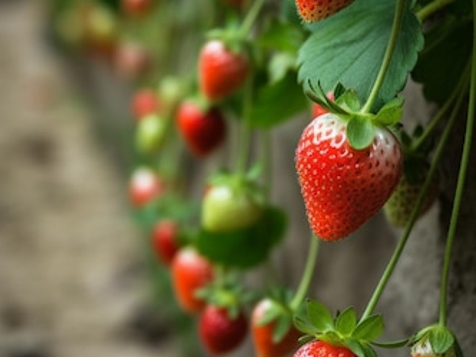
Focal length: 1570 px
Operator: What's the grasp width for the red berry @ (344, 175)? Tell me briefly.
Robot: The red berry @ (344, 175) has a width of 2.8 cm.
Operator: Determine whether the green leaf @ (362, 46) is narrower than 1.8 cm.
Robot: No
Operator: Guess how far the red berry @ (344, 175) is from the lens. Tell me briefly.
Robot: The red berry @ (344, 175) lies at roughly 42.7 cm from the camera.
